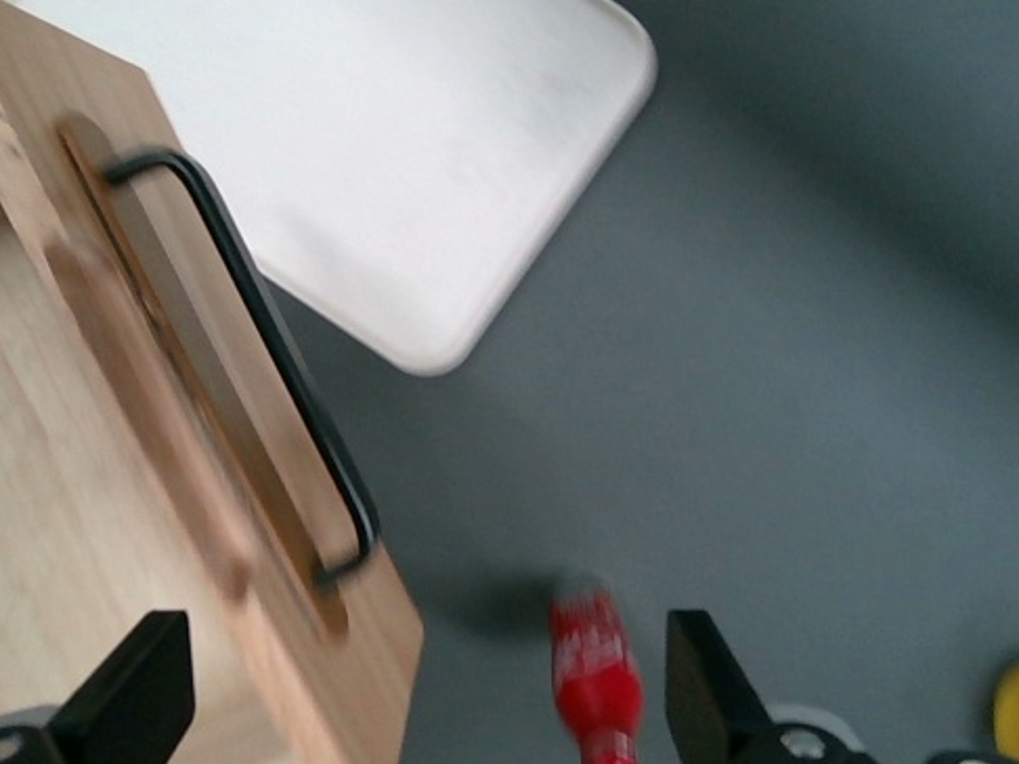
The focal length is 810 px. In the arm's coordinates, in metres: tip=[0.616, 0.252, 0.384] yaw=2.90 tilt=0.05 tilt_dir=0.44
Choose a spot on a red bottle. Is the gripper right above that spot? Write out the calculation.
Red bottle: pixel (598, 714)
Spot straight below the gripper: (482, 333)
Gap right in the picture ≈ 0.064 m
Gap up in the picture ≈ -0.189 m
Picture right, in the arm's axes = (cos(yaw), sin(yaw)) = (cos(2.90), sin(2.90)) = (-0.971, 0.239)
Picture up, in the arm's axes = (-sin(yaw), cos(yaw)) = (-0.239, -0.971)
Move = gap right · picture right + gap up · picture up = 0.064 · (-0.971, 0.239) + (-0.189) · (-0.239, -0.971) = (-0.017, 0.199) m
Target = tip + move = (0.616, 0.252) + (-0.017, 0.199) = (0.599, 0.451) m
Distance to move = √((-0.017)² + 0.199²) = 0.200 m
Lined up (within 0.02 m)? 0.200 ≥ 0.02, so no
